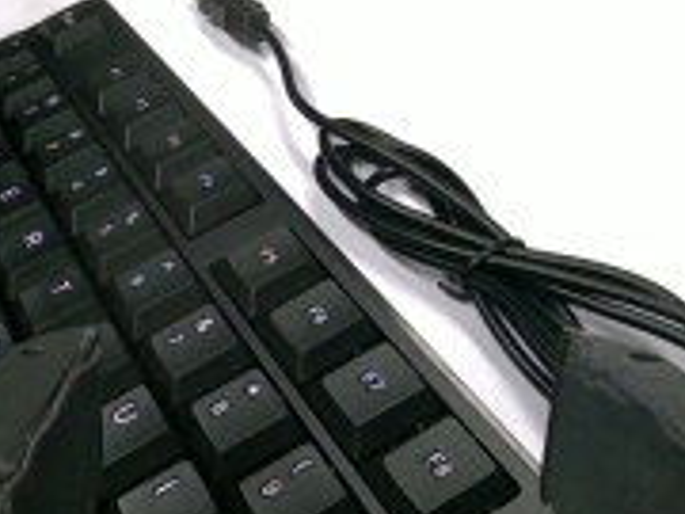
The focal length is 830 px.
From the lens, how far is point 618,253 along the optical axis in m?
0.190

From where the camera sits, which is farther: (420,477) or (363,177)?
(363,177)

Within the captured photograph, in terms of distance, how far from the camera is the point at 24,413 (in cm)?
7.1

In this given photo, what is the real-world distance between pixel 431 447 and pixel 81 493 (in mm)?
67

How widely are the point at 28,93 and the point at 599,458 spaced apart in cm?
18.9

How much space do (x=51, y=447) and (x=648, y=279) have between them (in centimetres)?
13.0

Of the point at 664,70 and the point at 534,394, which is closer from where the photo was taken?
the point at 534,394

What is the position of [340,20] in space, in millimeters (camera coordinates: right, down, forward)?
(-2, -73, 266)

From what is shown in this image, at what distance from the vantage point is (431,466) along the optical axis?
0.132 metres

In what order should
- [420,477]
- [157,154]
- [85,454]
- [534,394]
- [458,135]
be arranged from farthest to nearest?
1. [458,135]
2. [157,154]
3. [534,394]
4. [420,477]
5. [85,454]

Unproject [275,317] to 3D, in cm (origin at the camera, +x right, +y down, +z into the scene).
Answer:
(-1.3, 1.2, 15.7)

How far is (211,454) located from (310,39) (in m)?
0.158

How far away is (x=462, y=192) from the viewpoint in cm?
20.0

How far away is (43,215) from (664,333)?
134 mm

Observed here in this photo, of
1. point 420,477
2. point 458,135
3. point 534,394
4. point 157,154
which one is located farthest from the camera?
point 458,135

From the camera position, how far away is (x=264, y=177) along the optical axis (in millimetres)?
192

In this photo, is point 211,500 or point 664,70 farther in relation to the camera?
point 664,70

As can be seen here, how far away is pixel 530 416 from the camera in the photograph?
0.163 metres

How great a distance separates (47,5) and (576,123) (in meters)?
0.189

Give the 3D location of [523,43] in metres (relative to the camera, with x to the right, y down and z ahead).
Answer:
(0.050, -0.060, 0.247)

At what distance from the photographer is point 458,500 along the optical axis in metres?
0.129

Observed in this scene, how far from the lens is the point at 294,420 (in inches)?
5.60

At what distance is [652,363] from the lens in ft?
0.286
